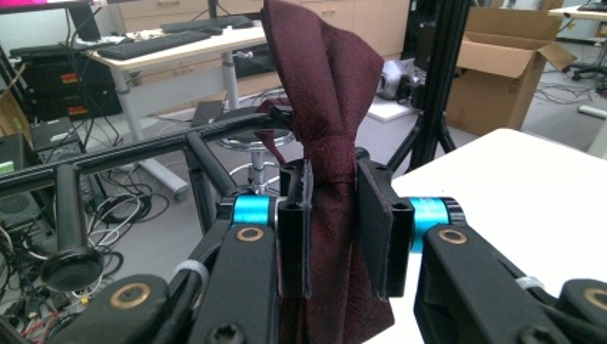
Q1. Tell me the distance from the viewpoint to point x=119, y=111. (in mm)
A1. approximately 2277 millimetres

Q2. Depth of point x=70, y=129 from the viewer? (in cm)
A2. approximately 130.2 centimetres

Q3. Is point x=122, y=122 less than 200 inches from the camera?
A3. yep

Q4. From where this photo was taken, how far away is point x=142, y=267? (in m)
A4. approximately 1.118 metres

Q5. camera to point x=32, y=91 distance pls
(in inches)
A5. approximately 78.0 inches

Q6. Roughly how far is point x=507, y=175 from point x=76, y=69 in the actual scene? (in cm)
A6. approximately 246.5 centimetres

